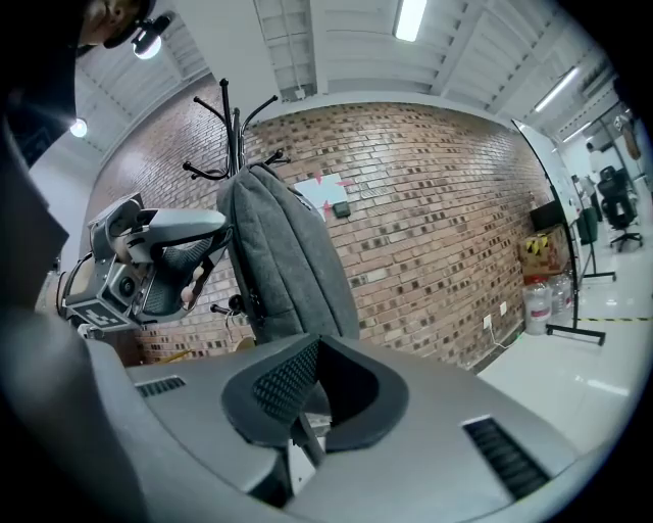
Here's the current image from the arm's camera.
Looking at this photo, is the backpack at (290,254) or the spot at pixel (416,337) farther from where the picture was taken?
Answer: The farther one is the spot at pixel (416,337).
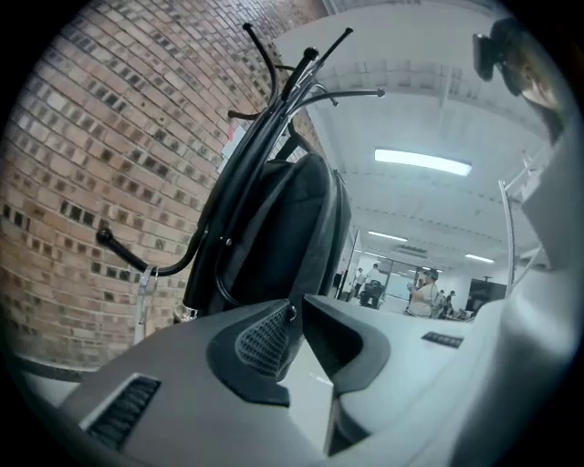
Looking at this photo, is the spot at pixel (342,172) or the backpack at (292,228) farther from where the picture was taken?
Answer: The farther one is the spot at pixel (342,172).
